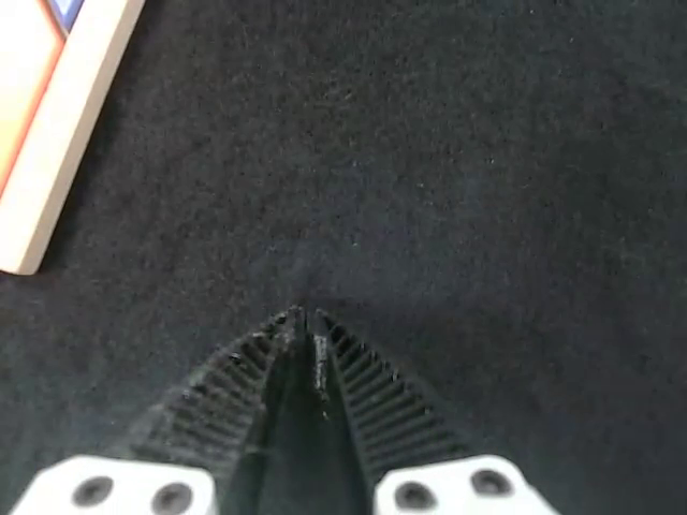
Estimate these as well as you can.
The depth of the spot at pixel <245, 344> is 4.4 in.
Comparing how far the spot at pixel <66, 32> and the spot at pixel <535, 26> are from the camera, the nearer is the spot at pixel <66, 32>.
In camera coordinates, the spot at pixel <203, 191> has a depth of 5.6 in.
